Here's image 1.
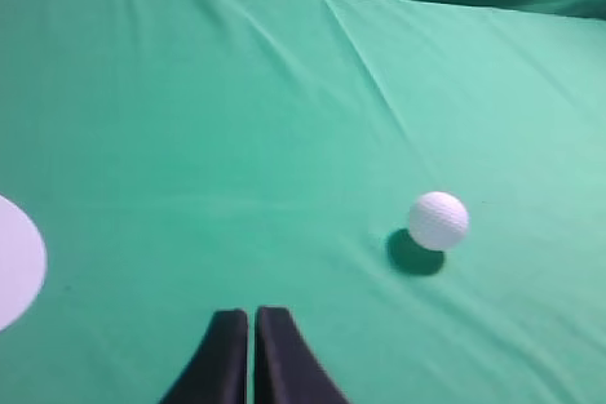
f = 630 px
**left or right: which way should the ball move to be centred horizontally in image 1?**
Left.

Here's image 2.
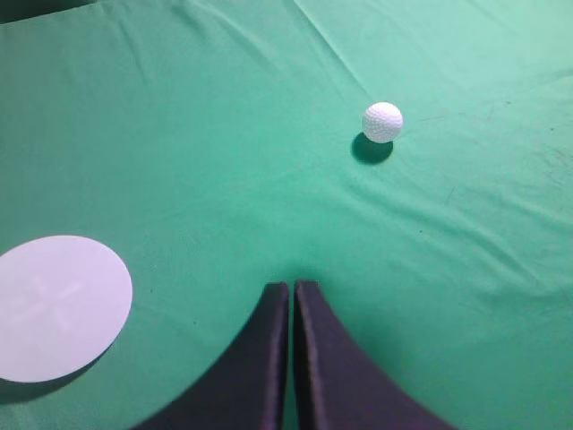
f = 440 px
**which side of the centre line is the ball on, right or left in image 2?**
Right.

